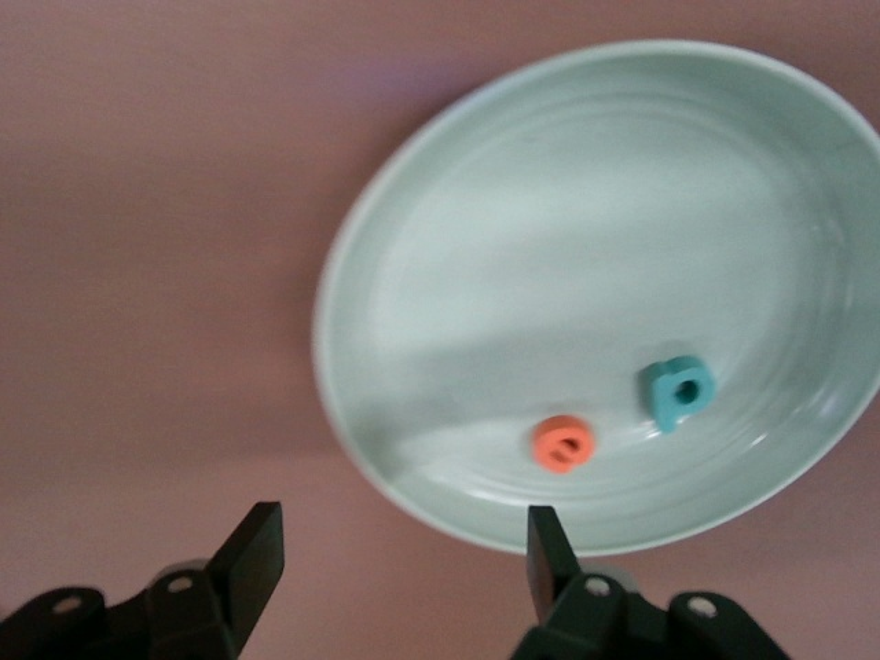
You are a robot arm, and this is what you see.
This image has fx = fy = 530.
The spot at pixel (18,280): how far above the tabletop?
~0.0 in

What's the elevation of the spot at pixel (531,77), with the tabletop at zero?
~0.8 in

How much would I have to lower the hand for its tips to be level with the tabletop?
~2.6 in

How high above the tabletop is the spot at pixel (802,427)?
~0.7 in

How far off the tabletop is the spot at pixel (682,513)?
~0.8 in

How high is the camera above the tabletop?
~7.1 in

